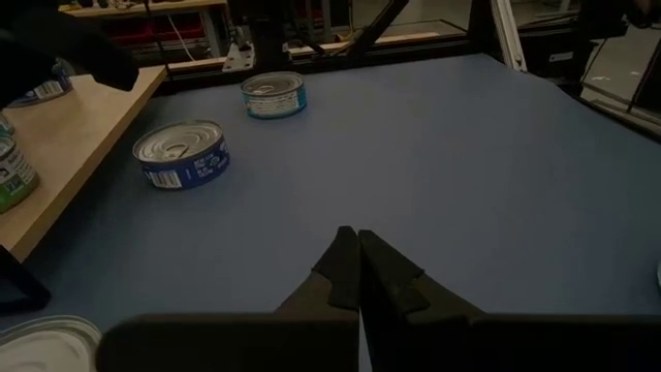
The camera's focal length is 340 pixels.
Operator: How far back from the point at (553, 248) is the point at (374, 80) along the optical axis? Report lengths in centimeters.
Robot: 28.3
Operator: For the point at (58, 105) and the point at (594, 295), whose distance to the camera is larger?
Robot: point at (58, 105)
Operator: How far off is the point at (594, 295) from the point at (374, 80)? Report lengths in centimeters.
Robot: 39.9
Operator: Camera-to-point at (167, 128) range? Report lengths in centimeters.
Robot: 34.8
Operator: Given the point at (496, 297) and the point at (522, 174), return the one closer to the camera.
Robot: point at (496, 297)
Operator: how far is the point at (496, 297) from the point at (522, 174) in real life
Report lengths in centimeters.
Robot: 14.2
